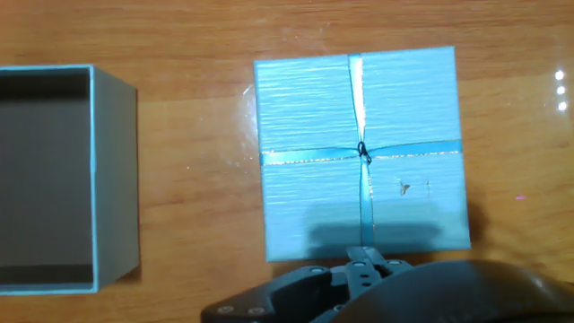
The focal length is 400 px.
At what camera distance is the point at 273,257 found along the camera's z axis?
10.91 inches

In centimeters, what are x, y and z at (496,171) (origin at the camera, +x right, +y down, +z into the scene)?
(15.7, 0.7, 31.5)

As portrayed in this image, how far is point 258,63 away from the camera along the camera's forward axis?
282 mm

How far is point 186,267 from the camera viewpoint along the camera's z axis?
307 mm

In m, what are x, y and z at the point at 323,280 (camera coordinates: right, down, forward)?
(0.010, 0.037, 0.128)

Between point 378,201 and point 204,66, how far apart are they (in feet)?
0.547

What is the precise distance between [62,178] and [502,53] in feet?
1.156

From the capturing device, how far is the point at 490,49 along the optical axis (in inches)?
12.57

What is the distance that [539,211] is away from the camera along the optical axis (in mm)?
313

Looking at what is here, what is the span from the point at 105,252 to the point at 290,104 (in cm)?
15.3

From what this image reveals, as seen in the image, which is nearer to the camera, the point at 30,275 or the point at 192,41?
the point at 30,275

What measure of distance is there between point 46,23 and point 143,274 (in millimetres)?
207

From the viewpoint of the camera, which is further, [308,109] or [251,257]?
[251,257]

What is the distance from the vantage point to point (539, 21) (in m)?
0.321

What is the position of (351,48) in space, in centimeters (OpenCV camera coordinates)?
(4.6, -8.9, 31.7)

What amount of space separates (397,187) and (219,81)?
0.513 feet

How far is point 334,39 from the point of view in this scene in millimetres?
318

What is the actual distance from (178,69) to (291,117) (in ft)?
0.339

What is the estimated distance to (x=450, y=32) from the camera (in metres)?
0.319

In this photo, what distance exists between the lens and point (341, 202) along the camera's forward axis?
277mm
